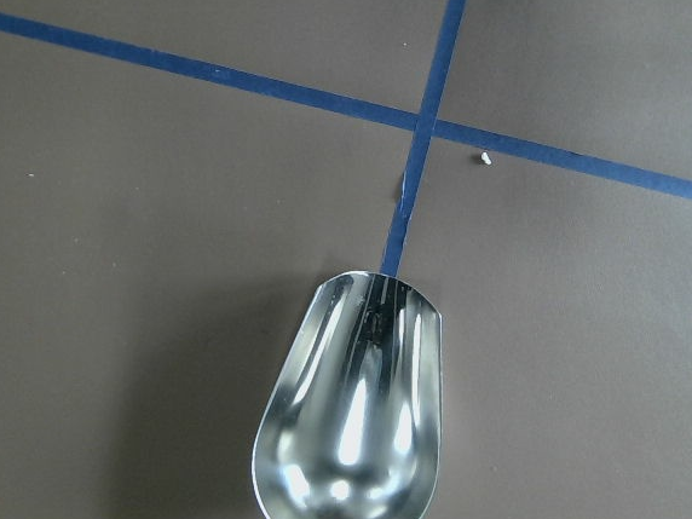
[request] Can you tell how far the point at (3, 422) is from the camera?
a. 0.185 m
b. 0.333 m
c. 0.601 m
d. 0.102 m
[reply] b
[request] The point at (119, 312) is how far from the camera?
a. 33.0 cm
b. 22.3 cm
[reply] a
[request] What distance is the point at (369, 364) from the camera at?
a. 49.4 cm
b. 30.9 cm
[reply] b
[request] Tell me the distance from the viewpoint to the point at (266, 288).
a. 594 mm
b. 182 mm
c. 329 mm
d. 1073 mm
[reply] c
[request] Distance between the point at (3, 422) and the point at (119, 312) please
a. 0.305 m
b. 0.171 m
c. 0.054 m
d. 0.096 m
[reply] d
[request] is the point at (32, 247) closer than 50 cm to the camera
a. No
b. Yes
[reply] b
